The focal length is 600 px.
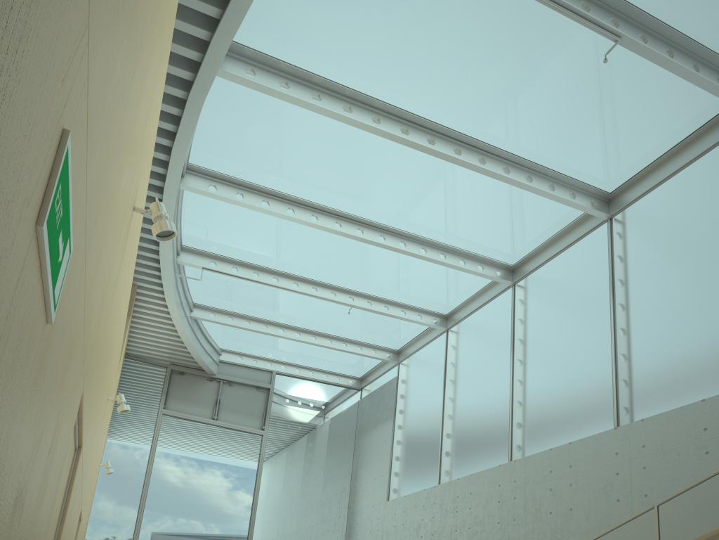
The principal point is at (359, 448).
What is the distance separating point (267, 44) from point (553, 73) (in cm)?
247

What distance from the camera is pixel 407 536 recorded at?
9.57m

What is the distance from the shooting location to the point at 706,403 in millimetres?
5144

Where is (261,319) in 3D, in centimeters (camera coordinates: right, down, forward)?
(-168, -222, 1024)

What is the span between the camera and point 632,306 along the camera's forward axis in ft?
20.3

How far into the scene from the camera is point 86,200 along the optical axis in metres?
1.16

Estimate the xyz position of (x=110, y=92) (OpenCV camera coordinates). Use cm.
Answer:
(-49, -69, 116)

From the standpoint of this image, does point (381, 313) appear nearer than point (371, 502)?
Yes

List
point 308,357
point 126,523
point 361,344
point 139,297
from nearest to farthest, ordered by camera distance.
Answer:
point 139,297
point 126,523
point 361,344
point 308,357

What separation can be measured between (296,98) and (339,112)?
16.1 inches

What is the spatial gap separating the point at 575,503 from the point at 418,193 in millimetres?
3890

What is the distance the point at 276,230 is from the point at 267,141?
158 centimetres

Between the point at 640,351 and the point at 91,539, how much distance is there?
8.71m

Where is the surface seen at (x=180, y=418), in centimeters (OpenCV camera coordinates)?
(-332, -56, 1109)

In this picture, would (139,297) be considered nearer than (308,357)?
Yes

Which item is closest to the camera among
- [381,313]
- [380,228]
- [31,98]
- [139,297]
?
[31,98]

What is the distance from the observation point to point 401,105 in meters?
5.60

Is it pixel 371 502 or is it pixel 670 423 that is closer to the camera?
pixel 670 423

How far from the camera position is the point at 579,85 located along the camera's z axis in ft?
17.4

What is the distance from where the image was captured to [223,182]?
22.0ft

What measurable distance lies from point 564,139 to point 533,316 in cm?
225

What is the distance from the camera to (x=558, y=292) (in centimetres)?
735

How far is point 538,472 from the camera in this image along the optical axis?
22.9 feet
